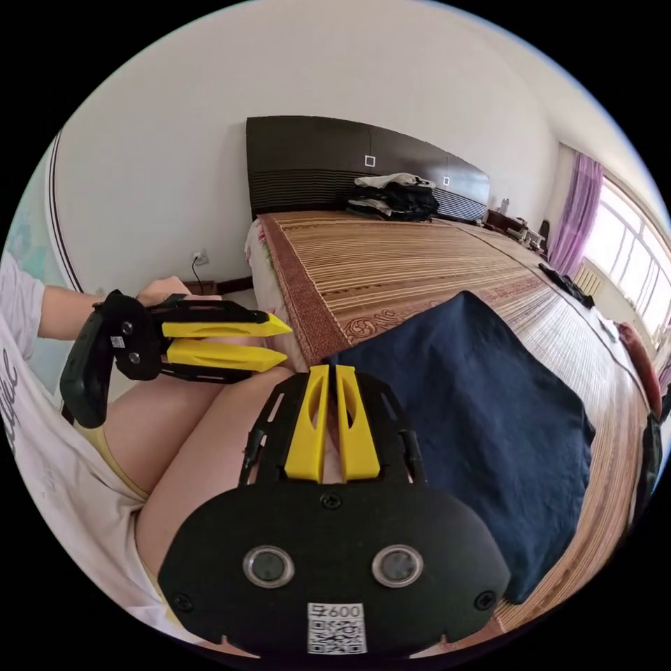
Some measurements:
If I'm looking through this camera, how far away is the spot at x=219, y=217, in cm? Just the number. 97.9
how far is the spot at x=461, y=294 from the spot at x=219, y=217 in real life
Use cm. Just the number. 137.1
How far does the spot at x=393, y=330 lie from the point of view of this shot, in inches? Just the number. 11.0
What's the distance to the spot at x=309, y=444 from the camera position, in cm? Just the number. 6.8
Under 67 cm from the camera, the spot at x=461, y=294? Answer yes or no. Yes.
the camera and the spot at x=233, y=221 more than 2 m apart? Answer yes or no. No.
